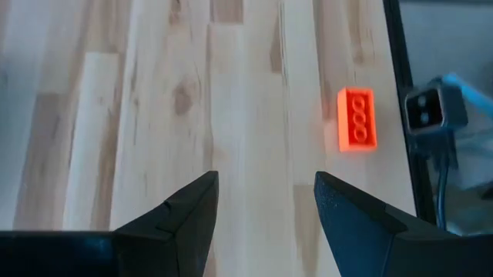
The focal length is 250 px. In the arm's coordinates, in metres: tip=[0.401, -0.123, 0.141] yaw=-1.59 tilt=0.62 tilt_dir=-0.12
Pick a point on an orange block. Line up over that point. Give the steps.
Orange block: at (355, 97)
Where the gripper would land: (247, 198)
Offset right in the picture ≈ 0.114 m
Offset up in the picture ≈ 0.104 m
Picture right, in the arm's axes = (cos(yaw), sin(yaw)) = (cos(-1.59), sin(-1.59)) = (-0.019, -1.000)
Picture up, in the arm's axes = (-sin(yaw), cos(yaw)) = (1.000, -0.019)
Move = offset right × picture right + offset up × picture up = 0.114 × (-0.019, -1.000) + 0.104 × (1.000, -0.019) = (0.102, -0.116) m
New position = tip + move = (0.401, -0.123) + (0.102, -0.116) = (0.503, -0.239) m
Length of the move = √(0.102² + (-0.116)²) = 0.154 m
Lined up before moving (within 0.02 m)? 0.154 ≥ 0.02, so no
